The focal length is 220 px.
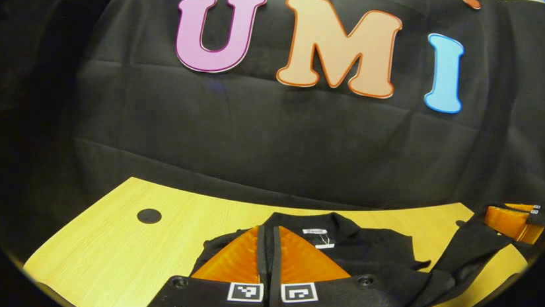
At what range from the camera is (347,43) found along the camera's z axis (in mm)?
440

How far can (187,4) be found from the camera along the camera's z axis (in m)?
0.46

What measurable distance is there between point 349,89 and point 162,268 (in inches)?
23.17

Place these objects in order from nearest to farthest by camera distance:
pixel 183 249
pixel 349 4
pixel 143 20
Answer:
1. pixel 183 249
2. pixel 349 4
3. pixel 143 20

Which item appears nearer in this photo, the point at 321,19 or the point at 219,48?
the point at 321,19

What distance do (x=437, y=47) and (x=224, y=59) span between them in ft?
2.11

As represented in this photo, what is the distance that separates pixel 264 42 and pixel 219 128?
29.3cm

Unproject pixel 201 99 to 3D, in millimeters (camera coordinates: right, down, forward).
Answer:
(-197, -165, 538)

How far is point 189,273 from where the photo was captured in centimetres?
25.0

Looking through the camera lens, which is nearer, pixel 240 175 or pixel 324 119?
pixel 324 119

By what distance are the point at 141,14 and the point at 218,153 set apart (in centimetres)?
64.3

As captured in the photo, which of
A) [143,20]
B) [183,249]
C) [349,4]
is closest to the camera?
[183,249]

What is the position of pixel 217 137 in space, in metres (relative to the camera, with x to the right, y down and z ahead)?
(-0.155, -0.049, 0.567)

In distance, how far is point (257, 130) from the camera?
1.803ft

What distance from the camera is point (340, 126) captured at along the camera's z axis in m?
0.53

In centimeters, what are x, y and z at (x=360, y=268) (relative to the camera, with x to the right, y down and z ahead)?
(14.1, 22.1, 27.5)

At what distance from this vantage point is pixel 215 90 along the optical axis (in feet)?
1.73

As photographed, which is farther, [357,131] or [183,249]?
[357,131]

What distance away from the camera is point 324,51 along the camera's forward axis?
0.46 meters

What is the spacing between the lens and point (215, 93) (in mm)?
529

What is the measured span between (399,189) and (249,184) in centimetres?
45.9

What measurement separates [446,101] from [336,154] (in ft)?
1.29

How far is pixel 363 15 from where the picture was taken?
406mm
